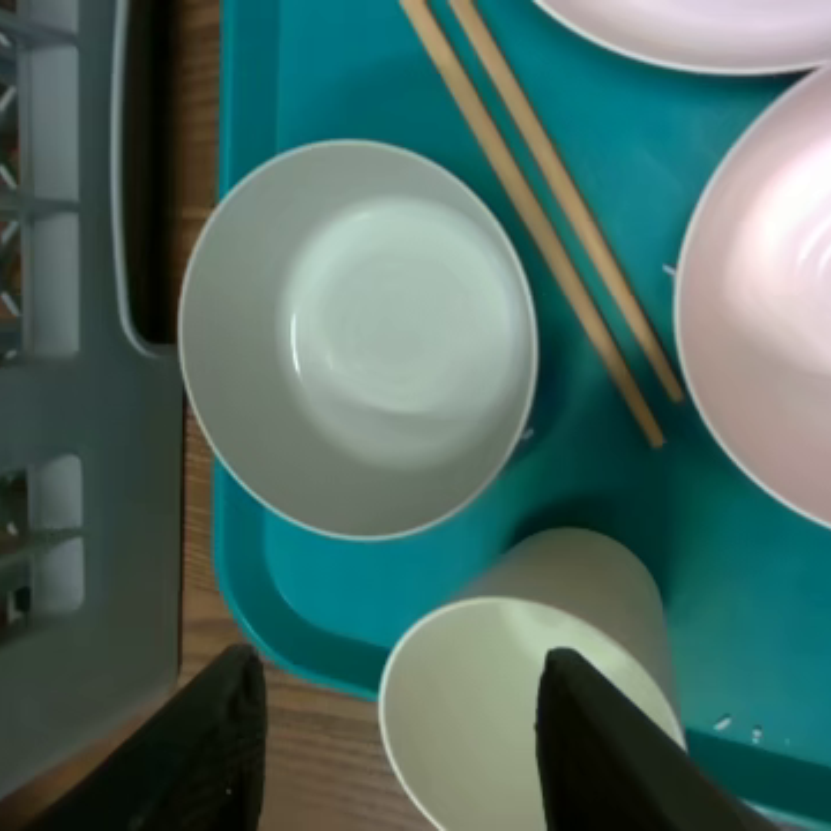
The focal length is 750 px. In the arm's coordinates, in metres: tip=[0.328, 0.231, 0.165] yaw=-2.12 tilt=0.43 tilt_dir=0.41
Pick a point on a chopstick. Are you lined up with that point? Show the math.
Chopstick: pixel (592, 315)
Going straight down, the gripper lands at: (580, 430)
Error right in the picture ~ 0.002 m
Error up in the picture ~ 0.039 m
Picture right, in the arm's axes = (cos(yaw), sin(yaw)) = (cos(-2.12), sin(-2.12)) = (-0.522, -0.853)
Picture up, in the arm's axes = (-sin(yaw), cos(yaw)) = (0.853, -0.522)
Move = error right * picture right + error up * picture up = 0.002 * (-0.522, -0.853) + 0.039 * (0.853, -0.522) = (0.032, -0.022) m
Target = tip + move = (0.328, 0.231) + (0.032, -0.022) = (0.360, 0.209) m
Distance to move = sqrt(0.032**2 + (-0.022)**2) = 0.039 m
Lined up (within 0.02 m)? 0.039 >= 0.02, so no
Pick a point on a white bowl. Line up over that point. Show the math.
White bowl: pixel (361, 326)
Going straight down, the gripper lands at: (580, 430)
Error right in the picture ~ -0.080 m
Error up in the picture ~ 0.033 m
Picture right, in the arm's axes = (cos(yaw), sin(yaw)) = (cos(-2.12), sin(-2.12)) = (-0.522, -0.853)
Picture up, in the arm's axes = (-sin(yaw), cos(yaw)) = (0.853, -0.522)
Move = error right * picture right + error up * picture up = -0.080 * (-0.522, -0.853) + 0.033 * (0.853, -0.522) = (0.070, 0.051) m
Target = tip + move = (0.328, 0.231) + (0.070, 0.051) = (0.398, 0.282) m
Distance to move = sqrt(0.070**2 + 0.051**2) = 0.087 m
Lined up to begin with (within 0.02 m)? 0.087 >= 0.02, so no
